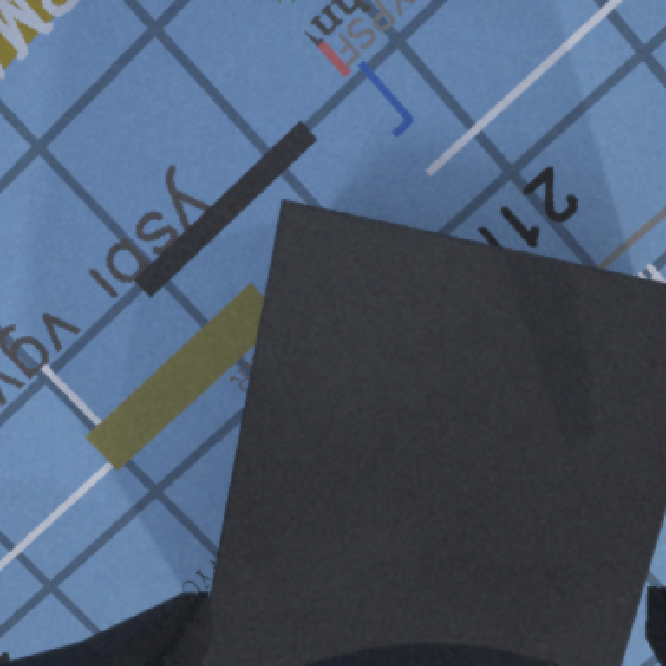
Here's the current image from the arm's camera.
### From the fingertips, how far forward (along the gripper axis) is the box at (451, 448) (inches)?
0.6 in

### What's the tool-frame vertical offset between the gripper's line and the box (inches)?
up by 1.1 in

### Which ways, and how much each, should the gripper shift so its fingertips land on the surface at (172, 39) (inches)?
left by 2.8 in, up by 5.0 in and forward by 3.2 in

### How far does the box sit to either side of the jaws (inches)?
right by 0.2 in

